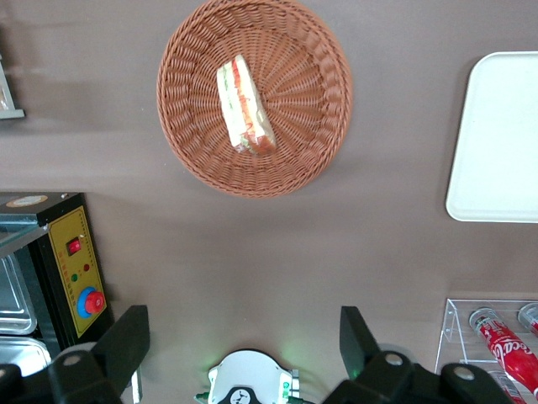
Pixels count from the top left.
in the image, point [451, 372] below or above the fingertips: below
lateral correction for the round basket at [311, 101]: right
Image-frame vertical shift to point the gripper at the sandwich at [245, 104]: up
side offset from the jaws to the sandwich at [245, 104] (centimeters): 2.2 to the left
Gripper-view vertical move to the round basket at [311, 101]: up
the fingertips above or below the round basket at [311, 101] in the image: below
